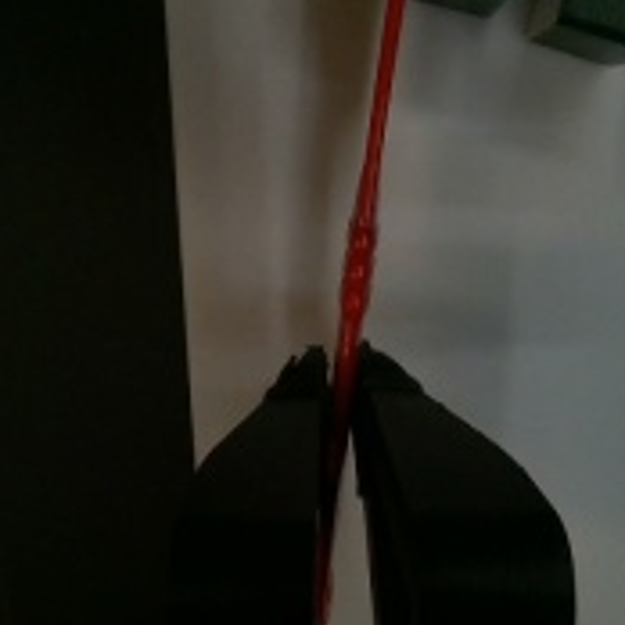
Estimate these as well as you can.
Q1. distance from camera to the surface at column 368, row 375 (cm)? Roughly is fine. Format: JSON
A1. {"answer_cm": 11}

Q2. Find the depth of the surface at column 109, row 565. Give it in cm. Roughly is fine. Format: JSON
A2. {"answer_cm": 21}

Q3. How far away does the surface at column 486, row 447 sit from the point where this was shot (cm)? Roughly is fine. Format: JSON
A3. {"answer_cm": 9}

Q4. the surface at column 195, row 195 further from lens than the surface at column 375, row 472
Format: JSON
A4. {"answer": true}

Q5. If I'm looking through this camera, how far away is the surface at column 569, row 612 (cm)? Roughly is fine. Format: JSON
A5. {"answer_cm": 7}

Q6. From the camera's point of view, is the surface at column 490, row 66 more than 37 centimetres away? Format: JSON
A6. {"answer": false}

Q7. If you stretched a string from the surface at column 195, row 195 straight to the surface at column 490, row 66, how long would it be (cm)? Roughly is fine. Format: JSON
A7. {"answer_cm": 9}

